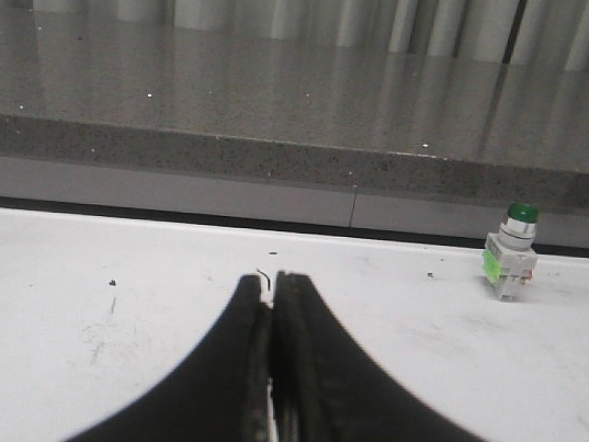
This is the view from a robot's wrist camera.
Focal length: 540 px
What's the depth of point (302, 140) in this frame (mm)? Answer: The distance from the camera to point (302, 140) is 512 millimetres.
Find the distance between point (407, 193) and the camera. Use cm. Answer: Measured from the camera, point (407, 193) is 53.9 centimetres away.
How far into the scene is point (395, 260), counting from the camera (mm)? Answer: The z-distance from the camera to point (395, 260) is 524 millimetres.
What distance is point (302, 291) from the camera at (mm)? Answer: The distance between the lens and point (302, 291) is 111 millimetres.
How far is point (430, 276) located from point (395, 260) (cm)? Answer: The distance of point (430, 276) from point (395, 260) is about 3.7 centimetres.
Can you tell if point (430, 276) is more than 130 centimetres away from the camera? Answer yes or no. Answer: No
